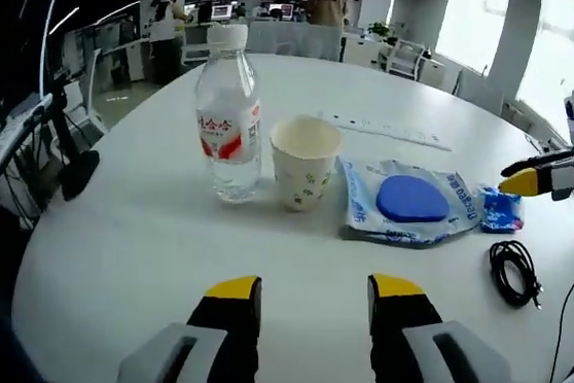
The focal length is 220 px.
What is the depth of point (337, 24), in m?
2.018
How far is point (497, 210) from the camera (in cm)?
26.6
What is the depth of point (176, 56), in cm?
205.0
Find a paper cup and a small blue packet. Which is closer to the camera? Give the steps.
Paper cup: at (305, 142), depth ≈ 21.2 cm
Small blue packet: at (501, 207), depth ≈ 26.7 cm
Comparison: 21.2 < 26.7
Answer: paper cup
